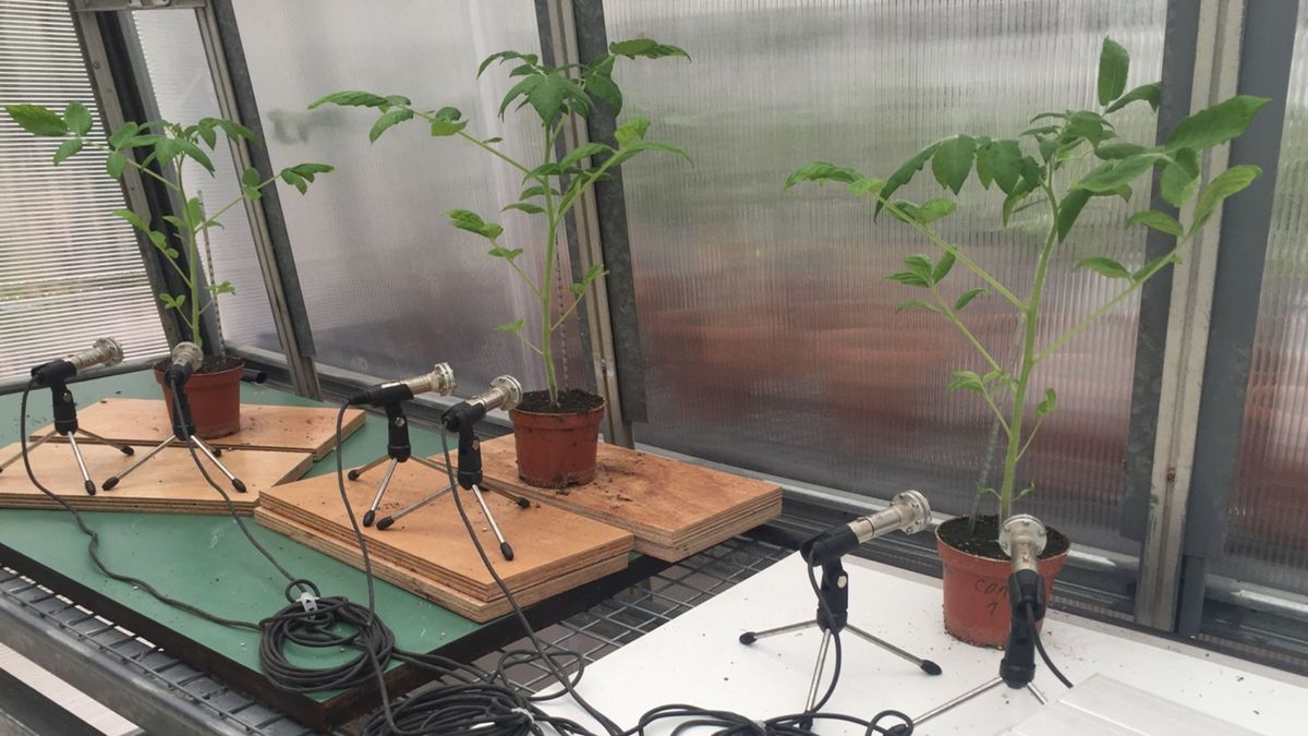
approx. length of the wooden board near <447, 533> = 425 mm.
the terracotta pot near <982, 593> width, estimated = 125 mm.
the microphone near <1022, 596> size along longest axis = 150 mm.
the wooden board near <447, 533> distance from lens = 1435 mm.
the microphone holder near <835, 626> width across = 182 mm.
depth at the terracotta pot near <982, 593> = 1180 mm.
